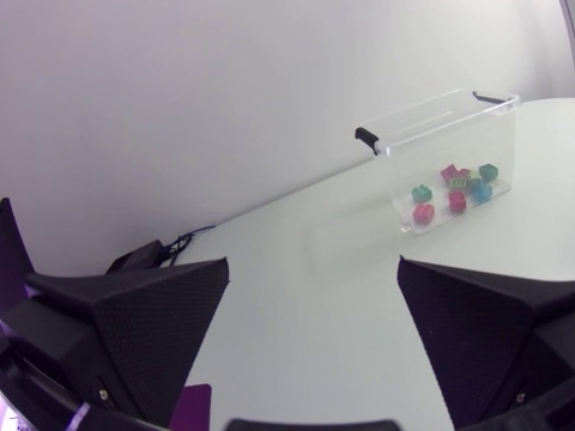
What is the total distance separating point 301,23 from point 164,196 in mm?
659

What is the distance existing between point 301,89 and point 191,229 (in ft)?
1.83

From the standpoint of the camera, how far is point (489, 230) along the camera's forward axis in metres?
0.35

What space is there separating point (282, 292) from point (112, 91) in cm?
75.2

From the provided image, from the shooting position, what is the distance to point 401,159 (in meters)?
0.35

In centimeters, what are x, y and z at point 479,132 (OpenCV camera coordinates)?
(29.2, -12.4, 32.5)

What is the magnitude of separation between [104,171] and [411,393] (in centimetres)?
97.1

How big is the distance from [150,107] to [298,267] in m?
0.61

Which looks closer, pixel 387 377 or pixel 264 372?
pixel 387 377

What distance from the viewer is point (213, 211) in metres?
0.84

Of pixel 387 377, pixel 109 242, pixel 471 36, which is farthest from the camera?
pixel 109 242

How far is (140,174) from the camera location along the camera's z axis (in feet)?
2.52

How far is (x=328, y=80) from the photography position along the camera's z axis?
0.68 meters

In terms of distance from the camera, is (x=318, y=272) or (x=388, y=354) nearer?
(x=388, y=354)

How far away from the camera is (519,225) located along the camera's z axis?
31.6 cm

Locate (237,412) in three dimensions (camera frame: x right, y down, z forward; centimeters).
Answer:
(-7.2, 26.2, 28.8)

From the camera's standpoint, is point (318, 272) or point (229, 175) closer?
point (318, 272)

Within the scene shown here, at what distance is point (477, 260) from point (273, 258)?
0.39m

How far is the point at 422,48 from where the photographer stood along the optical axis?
2.076 feet

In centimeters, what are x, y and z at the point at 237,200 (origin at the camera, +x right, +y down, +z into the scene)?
(-15.4, -4.5, 82.7)

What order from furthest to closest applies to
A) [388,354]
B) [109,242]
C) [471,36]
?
[109,242] > [471,36] > [388,354]

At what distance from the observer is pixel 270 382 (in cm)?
31.5

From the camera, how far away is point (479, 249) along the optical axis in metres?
0.33
